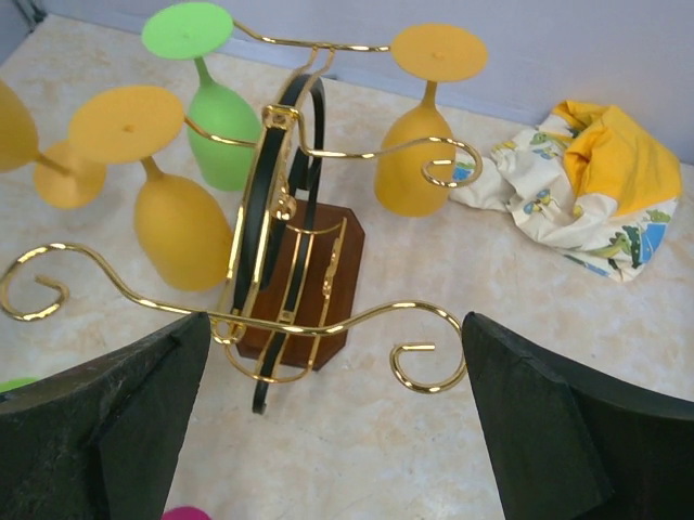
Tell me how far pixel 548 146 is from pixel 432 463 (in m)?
0.419

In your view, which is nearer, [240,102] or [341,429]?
[240,102]

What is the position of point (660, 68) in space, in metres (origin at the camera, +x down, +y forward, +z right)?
(-0.258, 0.556, 0.416)

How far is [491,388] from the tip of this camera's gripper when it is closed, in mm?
55

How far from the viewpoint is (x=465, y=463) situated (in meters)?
0.443

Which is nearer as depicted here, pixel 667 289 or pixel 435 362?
pixel 435 362

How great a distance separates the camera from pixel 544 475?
91mm

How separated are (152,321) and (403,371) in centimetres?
29.8

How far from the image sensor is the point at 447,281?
53.4cm

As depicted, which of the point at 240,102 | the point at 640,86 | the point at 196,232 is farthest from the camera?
the point at 640,86

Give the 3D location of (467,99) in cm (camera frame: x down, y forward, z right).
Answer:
(-26.1, 67.1, 19.2)

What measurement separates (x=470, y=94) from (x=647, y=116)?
0.847 ft

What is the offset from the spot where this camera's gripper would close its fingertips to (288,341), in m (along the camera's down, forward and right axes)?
(0.067, 0.323, -0.061)

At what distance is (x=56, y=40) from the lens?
0.695m

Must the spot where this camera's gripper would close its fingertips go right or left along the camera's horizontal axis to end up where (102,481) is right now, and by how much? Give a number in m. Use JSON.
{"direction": "left", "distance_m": 0.044}

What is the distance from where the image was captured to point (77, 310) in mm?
497

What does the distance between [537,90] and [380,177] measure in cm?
35.8

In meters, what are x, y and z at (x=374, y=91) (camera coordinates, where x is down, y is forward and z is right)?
(-0.274, 0.673, 0.044)

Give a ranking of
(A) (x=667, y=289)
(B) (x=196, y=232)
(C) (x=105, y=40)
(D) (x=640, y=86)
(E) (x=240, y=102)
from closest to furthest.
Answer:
(B) (x=196, y=232) → (E) (x=240, y=102) → (A) (x=667, y=289) → (D) (x=640, y=86) → (C) (x=105, y=40)

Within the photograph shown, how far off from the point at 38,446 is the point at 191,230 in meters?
0.300

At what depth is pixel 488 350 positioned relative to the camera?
0.407 feet

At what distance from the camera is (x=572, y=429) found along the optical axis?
0.080m

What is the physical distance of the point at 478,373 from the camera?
5.23 inches

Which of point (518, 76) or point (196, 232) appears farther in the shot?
point (518, 76)

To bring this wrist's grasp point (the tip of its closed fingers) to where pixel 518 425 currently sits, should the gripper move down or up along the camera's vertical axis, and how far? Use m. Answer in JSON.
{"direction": "down", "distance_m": 0.019}

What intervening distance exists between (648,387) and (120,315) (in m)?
0.621

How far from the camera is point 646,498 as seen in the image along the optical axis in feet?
0.209
